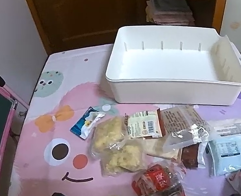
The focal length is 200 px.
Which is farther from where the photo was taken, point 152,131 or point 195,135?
point 152,131

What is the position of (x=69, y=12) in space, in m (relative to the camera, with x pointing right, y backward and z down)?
(-0.438, -1.556, -0.732)

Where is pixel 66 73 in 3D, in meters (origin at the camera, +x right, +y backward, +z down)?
(-0.171, -0.618, -0.082)

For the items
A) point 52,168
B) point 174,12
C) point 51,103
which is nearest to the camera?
point 52,168

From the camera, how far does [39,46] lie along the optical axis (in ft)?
5.479

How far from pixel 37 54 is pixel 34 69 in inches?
6.19

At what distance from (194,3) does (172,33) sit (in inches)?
30.07

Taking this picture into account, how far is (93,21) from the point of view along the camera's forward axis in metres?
1.633

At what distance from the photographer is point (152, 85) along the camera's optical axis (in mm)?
425

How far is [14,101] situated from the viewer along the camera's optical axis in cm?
76.9

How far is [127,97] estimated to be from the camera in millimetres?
466

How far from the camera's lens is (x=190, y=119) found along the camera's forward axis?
36.4 centimetres

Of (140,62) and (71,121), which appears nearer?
(71,121)

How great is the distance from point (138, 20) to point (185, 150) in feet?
4.815

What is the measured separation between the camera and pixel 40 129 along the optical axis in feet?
1.585

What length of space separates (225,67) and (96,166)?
42.2 centimetres

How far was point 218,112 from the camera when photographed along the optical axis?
1.438ft
